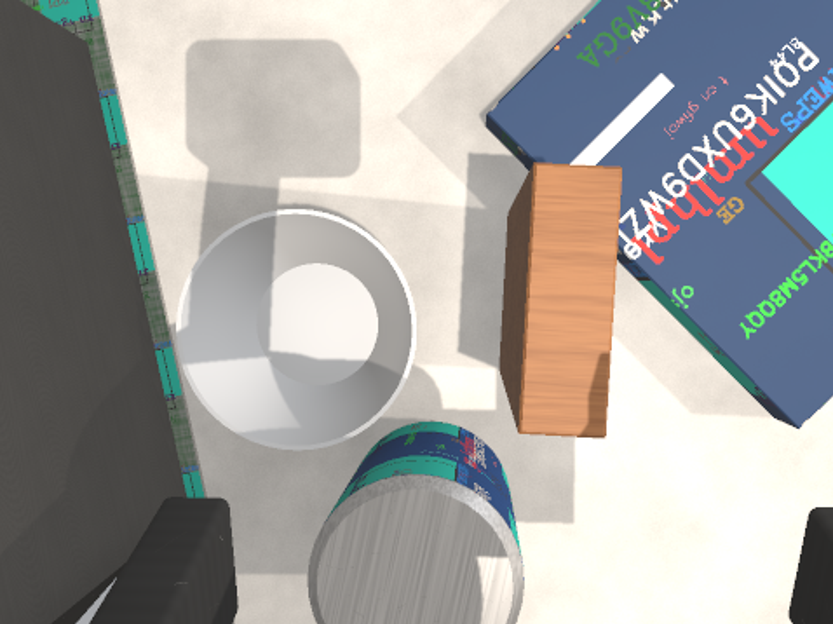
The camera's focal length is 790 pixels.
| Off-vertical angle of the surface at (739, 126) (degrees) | 90 |
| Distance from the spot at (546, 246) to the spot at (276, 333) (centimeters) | 19.4 |
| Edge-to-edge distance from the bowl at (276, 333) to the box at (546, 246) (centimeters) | 3.6 |
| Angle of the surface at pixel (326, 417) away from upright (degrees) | 24 |
